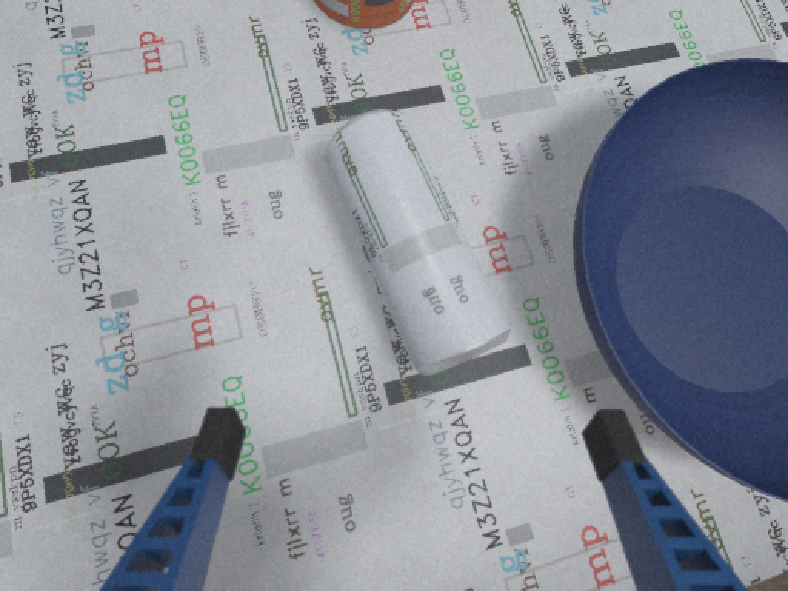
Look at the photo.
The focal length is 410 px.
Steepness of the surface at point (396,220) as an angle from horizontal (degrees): 21
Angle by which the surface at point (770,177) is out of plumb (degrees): 59
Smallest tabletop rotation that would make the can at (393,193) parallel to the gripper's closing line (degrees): 66
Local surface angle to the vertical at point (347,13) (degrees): 0
